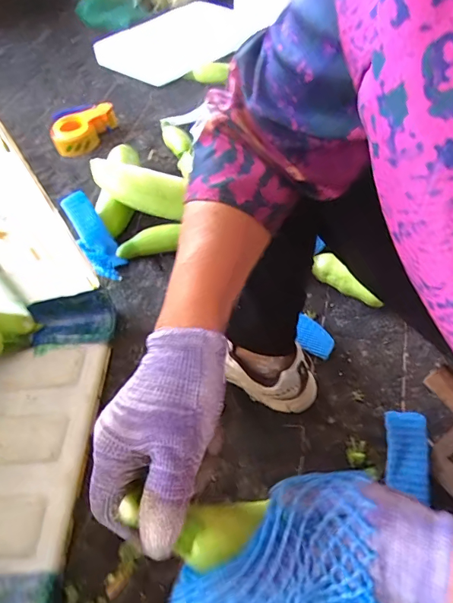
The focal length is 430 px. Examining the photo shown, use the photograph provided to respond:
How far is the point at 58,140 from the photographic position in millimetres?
1018

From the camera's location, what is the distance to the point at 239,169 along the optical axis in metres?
0.315

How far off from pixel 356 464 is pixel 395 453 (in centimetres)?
5.5

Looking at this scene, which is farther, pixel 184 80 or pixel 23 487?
pixel 184 80

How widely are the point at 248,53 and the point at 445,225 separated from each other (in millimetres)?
202

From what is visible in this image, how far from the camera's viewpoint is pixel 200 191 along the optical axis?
12.57 inches

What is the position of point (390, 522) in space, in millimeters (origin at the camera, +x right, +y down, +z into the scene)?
(101, 136, 264)

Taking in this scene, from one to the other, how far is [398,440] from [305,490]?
360 millimetres

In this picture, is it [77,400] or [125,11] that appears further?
[125,11]

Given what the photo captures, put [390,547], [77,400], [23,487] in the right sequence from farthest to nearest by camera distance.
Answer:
1. [77,400]
2. [23,487]
3. [390,547]

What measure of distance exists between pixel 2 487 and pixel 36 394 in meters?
0.132

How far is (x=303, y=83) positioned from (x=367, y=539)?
0.280m

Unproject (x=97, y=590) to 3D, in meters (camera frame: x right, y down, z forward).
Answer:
(-0.156, 0.350, 0.520)

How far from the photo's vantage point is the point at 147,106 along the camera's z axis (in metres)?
1.134

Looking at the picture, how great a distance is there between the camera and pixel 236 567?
0.783 ft

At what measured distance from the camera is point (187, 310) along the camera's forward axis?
0.902 ft

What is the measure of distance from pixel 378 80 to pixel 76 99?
1.232 m

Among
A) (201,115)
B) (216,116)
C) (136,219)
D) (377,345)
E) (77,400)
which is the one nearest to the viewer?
(216,116)

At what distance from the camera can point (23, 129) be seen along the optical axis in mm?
1067

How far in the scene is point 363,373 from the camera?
67.5 centimetres

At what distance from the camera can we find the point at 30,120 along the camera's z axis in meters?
1.082

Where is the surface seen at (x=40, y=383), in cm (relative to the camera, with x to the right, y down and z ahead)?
(-28.3, 12.6, 65.4)

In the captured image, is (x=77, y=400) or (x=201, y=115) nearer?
(x=77, y=400)
